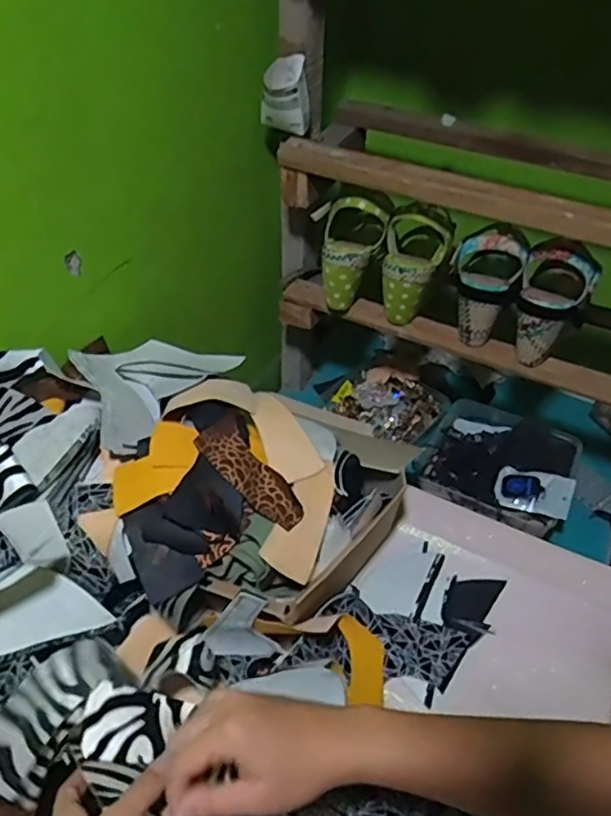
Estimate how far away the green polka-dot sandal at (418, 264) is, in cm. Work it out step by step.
Opposite edges: (428, 205), (397, 326)
True size ≈ 15.7 cm
Size in the image = √((428 − 397)² + (326 − 205)²) = 125 px
Focal length ≈ 640 px
Depth = focal length × true size ÷ size in the image = 640 × 15.7 ÷ 125 = 80.4 cm
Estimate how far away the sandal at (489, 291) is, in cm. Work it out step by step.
Opposite edges: (502, 223), (467, 346)
True size ≈ 15.5 cm
Size in the image = √((502 − 467)² + (346 − 223)²) = 128 px
Depth = focal length × true size ÷ size in the image = 640 × 15.5 ÷ 128 = 77.5 cm
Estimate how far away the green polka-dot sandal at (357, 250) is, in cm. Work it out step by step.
Opposite edges: (366, 192), (331, 311)
True size ≈ 15.9 cm
Size in the image = √((366 − 331)² + (311 − 192)²) = 124 px
Depth = focal length × true size ÷ size in the image = 640 × 15.9 ÷ 124 = 82.1 cm
